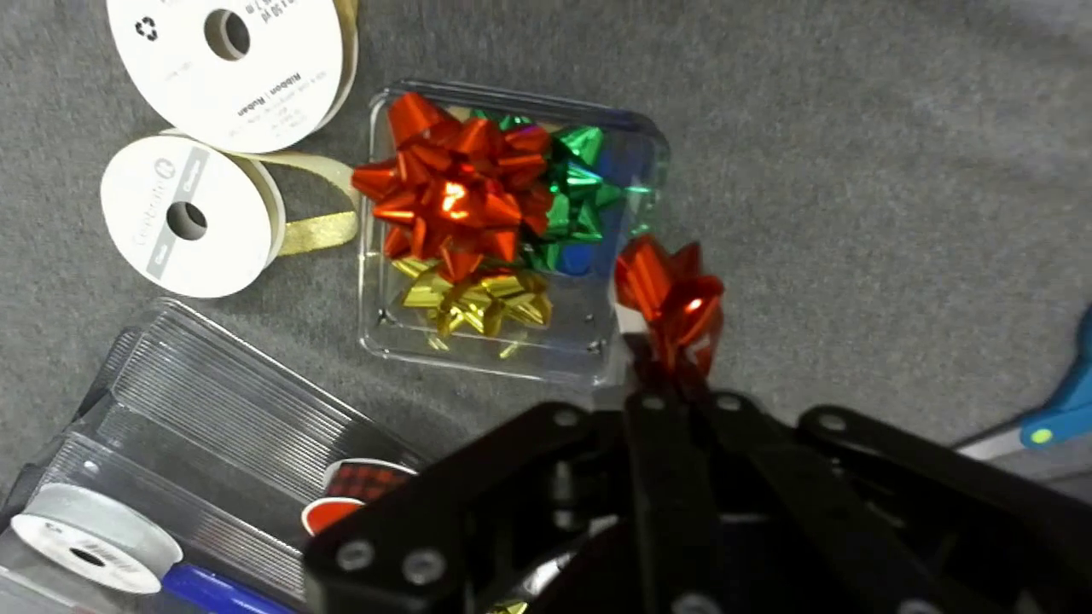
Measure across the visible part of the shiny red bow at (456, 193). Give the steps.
Actual span ≈ 6.4 cm
Edges: (359, 168), (546, 217)
Span in pixels = √((546 − 359)² + (217 − 168)²) = 193 px
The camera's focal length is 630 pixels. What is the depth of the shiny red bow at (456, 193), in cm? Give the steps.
Distance = focal length × actual span / span in pixels = 630 × 6.4 / 193 = 20.9 cm
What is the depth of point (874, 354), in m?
0.35
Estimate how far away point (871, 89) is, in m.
0.28
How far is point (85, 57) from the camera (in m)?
0.29
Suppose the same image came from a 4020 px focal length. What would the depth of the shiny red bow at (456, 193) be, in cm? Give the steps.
Distance = focal length × actual span / span in pixels = 4020 × 6.4 / 193 = 133.3 cm
